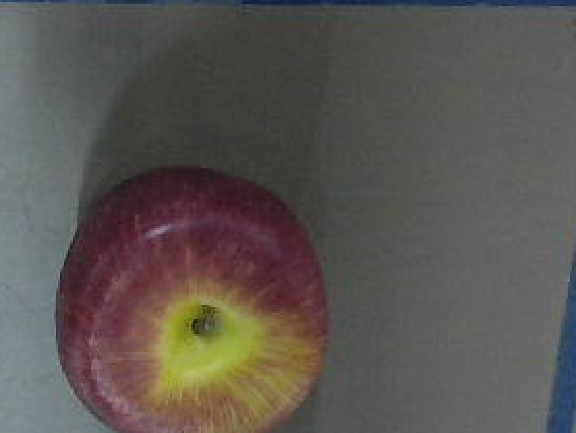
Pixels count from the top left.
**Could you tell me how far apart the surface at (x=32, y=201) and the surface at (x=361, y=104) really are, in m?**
0.11 metres

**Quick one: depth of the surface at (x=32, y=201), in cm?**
29 centimetres

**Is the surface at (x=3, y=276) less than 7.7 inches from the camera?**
No

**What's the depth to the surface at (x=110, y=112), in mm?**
283 millimetres

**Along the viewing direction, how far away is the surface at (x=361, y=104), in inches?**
12 inches

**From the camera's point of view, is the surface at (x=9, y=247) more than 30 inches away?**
No

